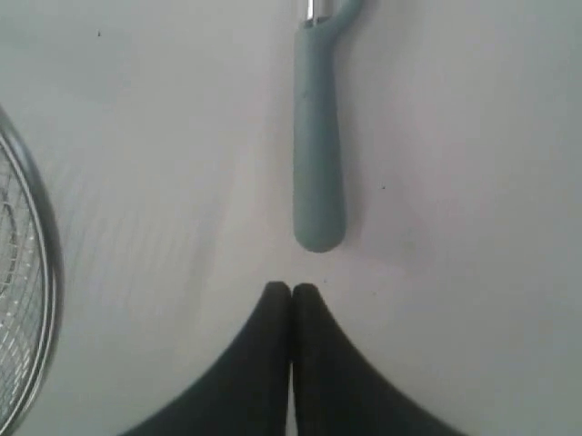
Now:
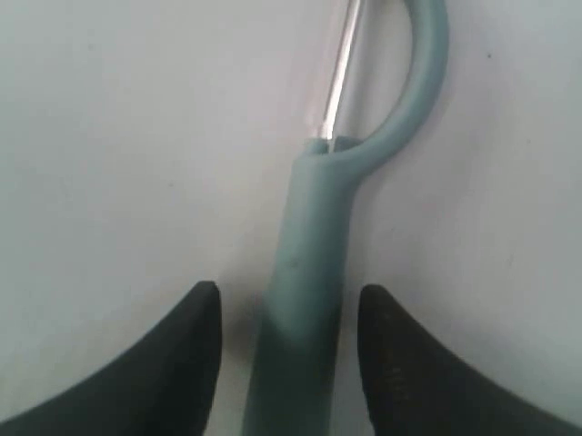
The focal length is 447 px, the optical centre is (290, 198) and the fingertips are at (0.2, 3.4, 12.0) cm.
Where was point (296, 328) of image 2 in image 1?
[313, 134]
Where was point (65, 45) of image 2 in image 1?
out of view
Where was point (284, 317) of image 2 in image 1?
[308, 130]
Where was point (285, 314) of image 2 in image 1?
[308, 128]
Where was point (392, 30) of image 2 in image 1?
out of view
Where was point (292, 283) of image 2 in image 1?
[306, 107]
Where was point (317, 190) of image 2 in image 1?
[310, 51]
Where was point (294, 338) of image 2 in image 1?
[316, 140]
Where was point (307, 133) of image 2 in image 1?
[299, 20]
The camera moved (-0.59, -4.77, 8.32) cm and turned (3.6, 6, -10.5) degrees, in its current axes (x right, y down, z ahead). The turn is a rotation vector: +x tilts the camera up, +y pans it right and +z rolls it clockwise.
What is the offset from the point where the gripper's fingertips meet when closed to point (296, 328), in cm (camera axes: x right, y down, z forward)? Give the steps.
Same point in image 1: (313, 134)
Lens distortion: small
Without the rotation = (313, 134) rotated by (-3.6, -6, 10.5) degrees = (275, 163)
Parallax in y = 163 - 328 = -165 px
Pixels from centre = 163 - 198 = -35 px
Depth = (focal length * move down - pixels from centre * move ahead) / parallax = (447 * (-4.77) - (-35) * 8.32) / (-165) = (-2132.19 - (-291.2)) / (-165) = -1840.99 / (-165) = 11.2 cm
Right of the camera = (x - centre x) * depth / focal length = (296 - 290) * 11.2 / 447 = 0.2 cm
Down from the camera = (y - centre y) * depth / focal length = (328 - 198) * 11.2 / 447 = 3.3 cm
Offset = (right, down, depth) - fingertips = (0.2, 3.3, 11.2) - (0.2, 3.4, 12.0) = (0.0, -0.1, -0.8) cm
Between the fingers? yes
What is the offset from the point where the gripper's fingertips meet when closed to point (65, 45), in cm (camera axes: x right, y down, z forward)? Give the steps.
Same point in image 1: out of view, so can't triangulate
Depth by eye: about 11.4 cm
Right of the camera = (x - centre x) * depth / focal length = (65 - 290) * 11.4 / 447 = -5.7 cm
Down from the camera = (y - centre y) * depth / focal length = (45 - 198) * 11.4 / 447 = -3.9 cm
Offset = (right, down, depth) - fingertips = (-5.7, -3.9, 11.4) - (0.2, 3.4, 12.0) = (-5.9, -7.3, -0.6) cm
Between the fingers? no
